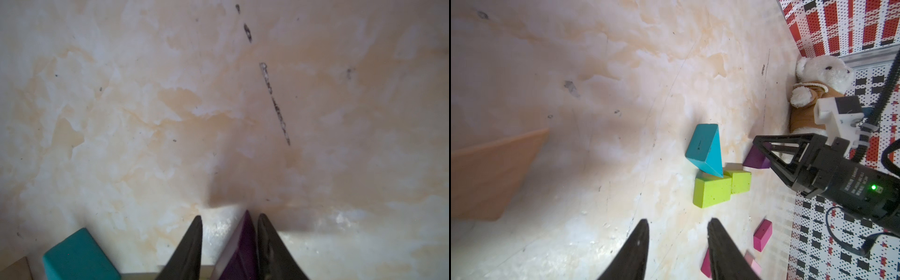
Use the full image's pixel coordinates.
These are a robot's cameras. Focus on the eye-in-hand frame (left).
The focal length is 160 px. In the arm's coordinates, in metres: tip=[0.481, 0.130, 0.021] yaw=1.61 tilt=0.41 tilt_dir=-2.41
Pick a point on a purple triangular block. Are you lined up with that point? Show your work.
Purple triangular block: pixel (242, 247)
Where the gripper would land: (229, 217)
Error right in the picture ≈ 0.012 m
Error up in the picture ≈ 0.002 m
Picture right, in the arm's axes = (cos(yaw), sin(yaw)) = (cos(1.61), sin(1.61)) = (-0.039, 0.999)
Picture up, in the arm's axes = (-sin(yaw), cos(yaw)) = (-0.999, -0.039)
Move = error right × picture right + error up × picture up = 0.012 × (-0.039, 0.999) + 0.002 × (-0.999, -0.039) = (-0.002, 0.012) m
Target = tip + move = (0.481, 0.130) + (-0.002, 0.012) = (0.479, 0.142) m
Distance to move = √((-0.002)² + 0.012²) = 0.012 m
Lined up (within 0.02 m)? 0.012 < 0.02, so yes
